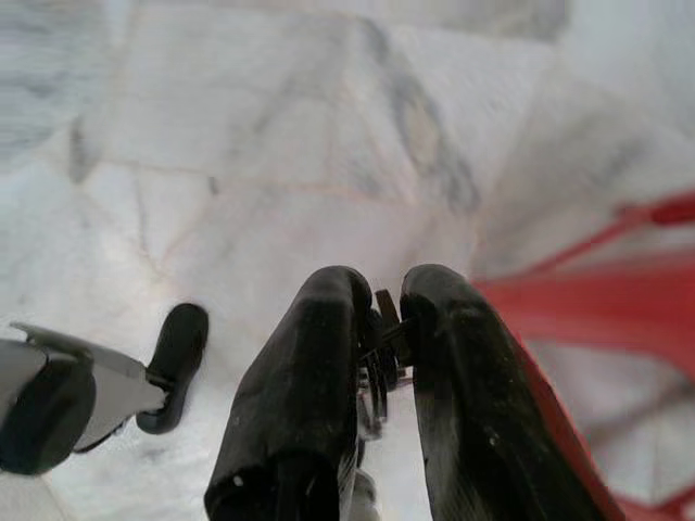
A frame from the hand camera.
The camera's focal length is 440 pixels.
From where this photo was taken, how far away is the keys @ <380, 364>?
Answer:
0.086 m.
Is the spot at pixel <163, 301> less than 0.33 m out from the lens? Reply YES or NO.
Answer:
NO.
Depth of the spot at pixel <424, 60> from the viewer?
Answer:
0.758 m.
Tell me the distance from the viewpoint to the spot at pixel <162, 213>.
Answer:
0.723 m.
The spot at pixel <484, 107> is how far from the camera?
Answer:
0.744 m.
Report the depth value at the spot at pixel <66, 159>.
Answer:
0.740 m.
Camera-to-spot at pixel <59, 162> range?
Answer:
0.739 m.
